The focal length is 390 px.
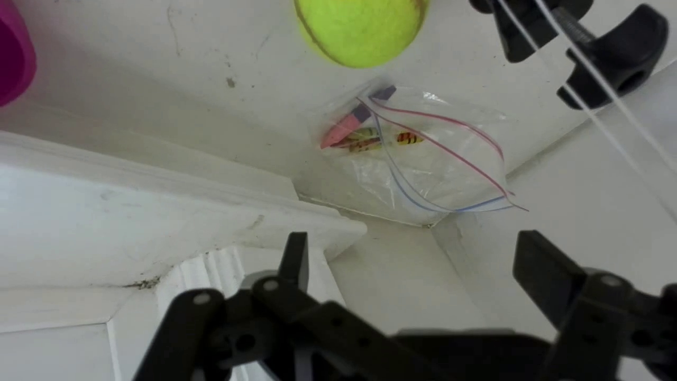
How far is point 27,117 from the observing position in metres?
0.187

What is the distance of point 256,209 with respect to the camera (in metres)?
0.221

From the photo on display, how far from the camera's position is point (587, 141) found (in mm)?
498

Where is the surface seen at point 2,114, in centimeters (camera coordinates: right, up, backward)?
(-15.6, 3.6, -17.8)

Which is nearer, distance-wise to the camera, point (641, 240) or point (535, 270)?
point (535, 270)

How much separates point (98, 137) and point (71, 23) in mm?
64

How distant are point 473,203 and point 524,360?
21.4 centimetres

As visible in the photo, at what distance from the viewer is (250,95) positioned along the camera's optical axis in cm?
24.2

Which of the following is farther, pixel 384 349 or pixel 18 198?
pixel 18 198

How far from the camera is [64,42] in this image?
0.569 ft

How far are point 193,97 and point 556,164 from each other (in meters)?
0.470

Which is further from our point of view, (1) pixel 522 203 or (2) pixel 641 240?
(1) pixel 522 203

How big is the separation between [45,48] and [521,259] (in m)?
0.223

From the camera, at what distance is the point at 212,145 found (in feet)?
0.864

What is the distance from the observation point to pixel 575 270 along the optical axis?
12.6 centimetres

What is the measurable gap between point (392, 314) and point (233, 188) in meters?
0.220

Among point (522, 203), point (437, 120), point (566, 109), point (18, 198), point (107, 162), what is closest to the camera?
point (18, 198)

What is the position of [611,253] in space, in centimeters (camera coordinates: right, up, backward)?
(32.4, -7.3, -46.6)

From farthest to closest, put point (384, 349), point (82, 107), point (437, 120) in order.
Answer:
point (437, 120), point (82, 107), point (384, 349)

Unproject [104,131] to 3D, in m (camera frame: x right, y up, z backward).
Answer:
(-0.132, 0.034, -0.216)

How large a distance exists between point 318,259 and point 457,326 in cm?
25.2

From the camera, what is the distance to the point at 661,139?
470 millimetres

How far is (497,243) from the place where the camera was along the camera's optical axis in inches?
21.23
